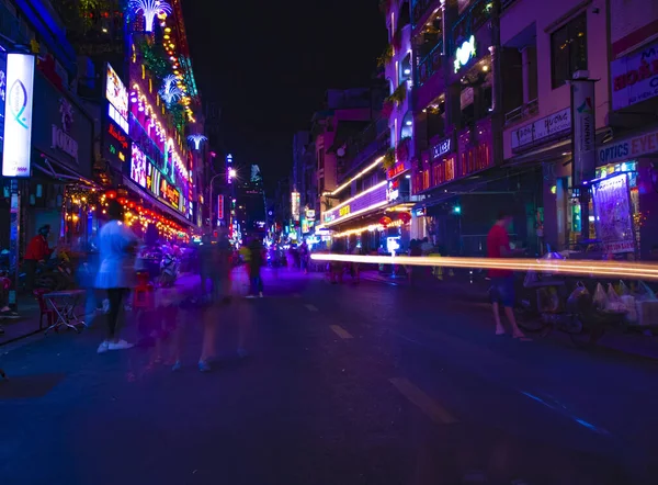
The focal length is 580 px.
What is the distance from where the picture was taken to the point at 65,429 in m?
4.96

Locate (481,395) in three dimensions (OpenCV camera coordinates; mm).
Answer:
(1572, 1572, 5980)

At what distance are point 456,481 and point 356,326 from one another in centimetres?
748

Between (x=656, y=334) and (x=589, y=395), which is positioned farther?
(x=656, y=334)

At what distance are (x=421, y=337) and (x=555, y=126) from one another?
31.9ft

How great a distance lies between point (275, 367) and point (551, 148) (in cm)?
1280

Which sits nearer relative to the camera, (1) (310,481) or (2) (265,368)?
(1) (310,481)

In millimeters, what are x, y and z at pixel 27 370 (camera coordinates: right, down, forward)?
(-3876, 1645, 7492)

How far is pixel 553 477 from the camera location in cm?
383

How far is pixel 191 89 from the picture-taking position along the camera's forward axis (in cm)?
5572

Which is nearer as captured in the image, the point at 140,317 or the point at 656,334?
the point at 656,334

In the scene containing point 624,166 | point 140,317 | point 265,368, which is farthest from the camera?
point 624,166

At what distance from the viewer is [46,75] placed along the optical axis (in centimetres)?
1634

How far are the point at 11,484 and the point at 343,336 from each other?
260 inches

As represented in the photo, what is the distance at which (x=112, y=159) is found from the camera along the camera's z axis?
2631cm

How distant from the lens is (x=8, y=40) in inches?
565

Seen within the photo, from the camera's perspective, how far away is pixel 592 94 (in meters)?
15.1

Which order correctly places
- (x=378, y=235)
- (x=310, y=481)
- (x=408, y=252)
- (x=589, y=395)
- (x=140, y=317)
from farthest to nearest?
(x=378, y=235), (x=408, y=252), (x=140, y=317), (x=589, y=395), (x=310, y=481)

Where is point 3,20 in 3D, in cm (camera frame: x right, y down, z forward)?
(-911, -623, 1631)

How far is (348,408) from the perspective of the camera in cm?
552

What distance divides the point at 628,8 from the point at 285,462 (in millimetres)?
14717

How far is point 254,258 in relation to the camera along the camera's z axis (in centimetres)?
1725

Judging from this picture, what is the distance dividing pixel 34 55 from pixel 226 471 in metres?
13.1
